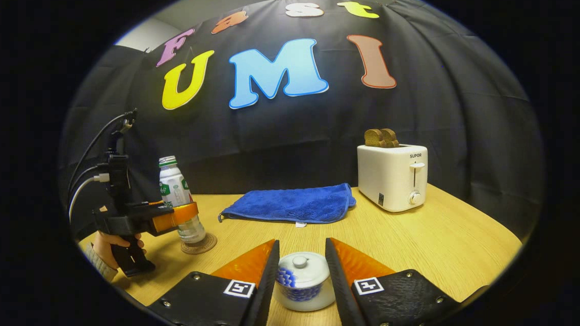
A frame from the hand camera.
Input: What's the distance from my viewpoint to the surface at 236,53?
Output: It's 0.537 m away.
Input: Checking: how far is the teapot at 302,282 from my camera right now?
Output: 0.105 m.
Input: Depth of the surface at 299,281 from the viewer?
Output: 0.107 m.
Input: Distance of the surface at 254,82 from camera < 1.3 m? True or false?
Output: true
